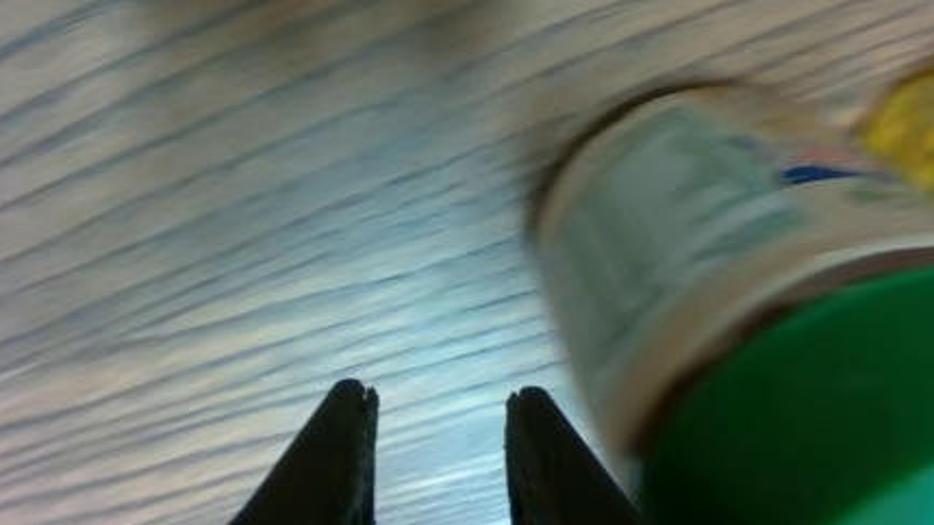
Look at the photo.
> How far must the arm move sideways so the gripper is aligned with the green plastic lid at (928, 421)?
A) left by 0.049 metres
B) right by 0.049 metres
B)
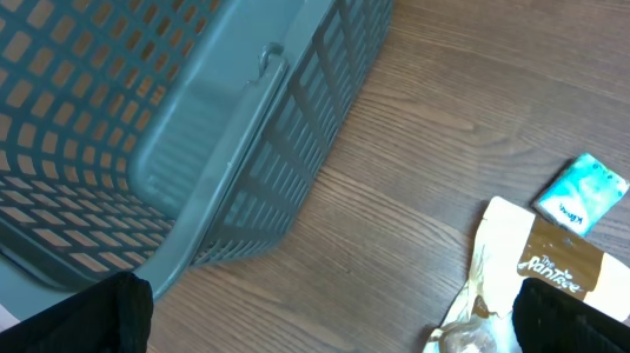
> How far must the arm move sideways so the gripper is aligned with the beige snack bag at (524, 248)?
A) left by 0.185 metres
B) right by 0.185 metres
B)
